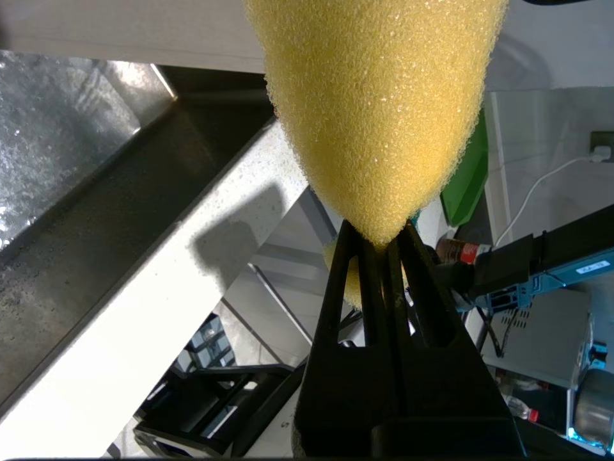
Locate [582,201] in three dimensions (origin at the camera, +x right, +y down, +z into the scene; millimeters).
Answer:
(756, -80, 1079)

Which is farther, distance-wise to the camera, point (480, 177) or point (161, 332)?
point (480, 177)

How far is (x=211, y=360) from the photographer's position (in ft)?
3.845

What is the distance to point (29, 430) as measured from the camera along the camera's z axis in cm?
34.5

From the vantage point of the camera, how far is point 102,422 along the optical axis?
39.0cm

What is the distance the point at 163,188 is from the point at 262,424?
1.062 ft

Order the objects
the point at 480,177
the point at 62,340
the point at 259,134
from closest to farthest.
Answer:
the point at 62,340
the point at 259,134
the point at 480,177

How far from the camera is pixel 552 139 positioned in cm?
100.0

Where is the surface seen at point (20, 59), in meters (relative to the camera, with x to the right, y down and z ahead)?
(-0.329, -0.198, 0.509)

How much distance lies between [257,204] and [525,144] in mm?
857

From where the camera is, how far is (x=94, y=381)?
1.250 ft

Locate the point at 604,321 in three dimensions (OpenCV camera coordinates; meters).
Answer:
(1.034, 0.318, 1.356)

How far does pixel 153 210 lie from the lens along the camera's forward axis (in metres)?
0.462

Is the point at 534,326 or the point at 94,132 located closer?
the point at 94,132

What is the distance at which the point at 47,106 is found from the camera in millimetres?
531

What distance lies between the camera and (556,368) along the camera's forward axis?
46.03 inches

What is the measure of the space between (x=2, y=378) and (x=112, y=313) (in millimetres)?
97

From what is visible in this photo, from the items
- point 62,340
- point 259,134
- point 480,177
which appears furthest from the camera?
point 480,177

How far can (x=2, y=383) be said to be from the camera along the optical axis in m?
0.363

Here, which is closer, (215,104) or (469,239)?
(215,104)

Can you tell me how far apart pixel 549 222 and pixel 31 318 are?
4.095 ft

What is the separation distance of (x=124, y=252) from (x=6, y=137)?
0.218 m

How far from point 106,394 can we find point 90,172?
302mm
